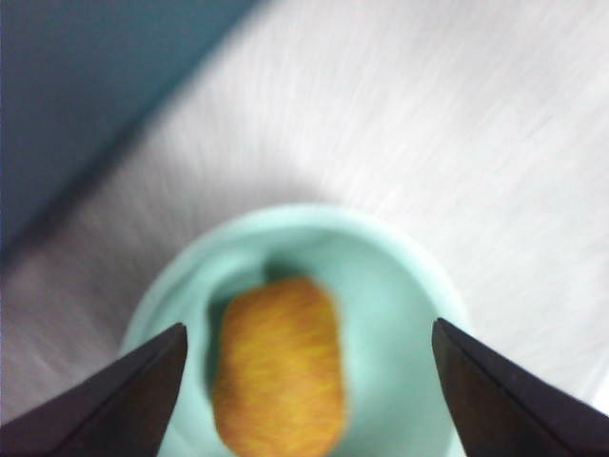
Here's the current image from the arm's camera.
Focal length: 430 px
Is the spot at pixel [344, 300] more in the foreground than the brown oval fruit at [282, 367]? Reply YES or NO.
NO

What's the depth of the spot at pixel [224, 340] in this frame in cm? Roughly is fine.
16 cm

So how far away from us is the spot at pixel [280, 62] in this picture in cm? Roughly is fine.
21 cm

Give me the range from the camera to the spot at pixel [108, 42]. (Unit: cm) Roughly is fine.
20 cm

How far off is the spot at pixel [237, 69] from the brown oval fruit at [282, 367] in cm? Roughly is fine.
14 cm

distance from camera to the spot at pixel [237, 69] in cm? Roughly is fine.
21 cm

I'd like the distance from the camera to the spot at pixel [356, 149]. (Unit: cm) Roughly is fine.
22 cm

